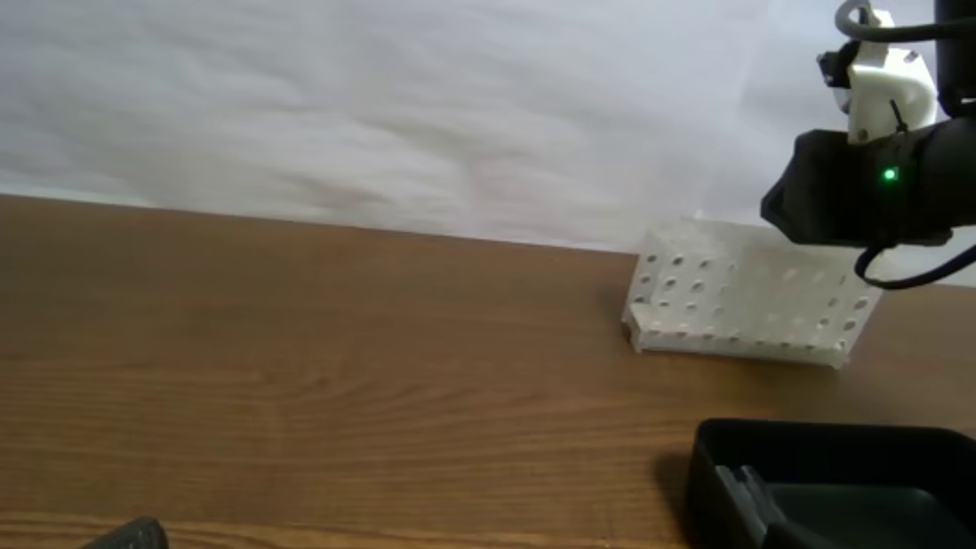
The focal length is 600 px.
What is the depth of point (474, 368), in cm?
43.0
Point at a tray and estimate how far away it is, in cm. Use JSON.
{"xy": [880, 529], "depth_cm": 33.8}
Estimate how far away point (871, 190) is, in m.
0.341
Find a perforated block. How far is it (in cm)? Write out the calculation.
Pixel: (752, 295)
Opposite edges: (630, 282), (876, 303)
Size in pixels = sqrt((876 - 630)^2 + (303 - 282)^2) = 247 px
Actual size: about 19.1 cm
Depth = focal length * actual size / size in pixels = 600 * 19.1 / 247 = 46.4 cm
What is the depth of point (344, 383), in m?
0.398
